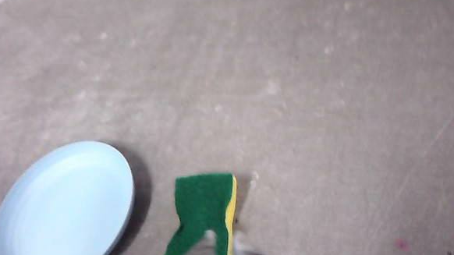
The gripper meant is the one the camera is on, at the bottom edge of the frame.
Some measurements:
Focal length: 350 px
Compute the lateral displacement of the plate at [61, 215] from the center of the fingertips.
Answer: 212 millimetres left
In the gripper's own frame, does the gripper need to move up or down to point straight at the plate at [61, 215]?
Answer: Down
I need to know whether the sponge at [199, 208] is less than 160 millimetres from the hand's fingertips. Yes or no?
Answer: No
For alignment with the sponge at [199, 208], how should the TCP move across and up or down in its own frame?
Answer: 26 millimetres left / 92 millimetres down
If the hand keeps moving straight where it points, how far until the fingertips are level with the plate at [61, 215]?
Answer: 294 millimetres
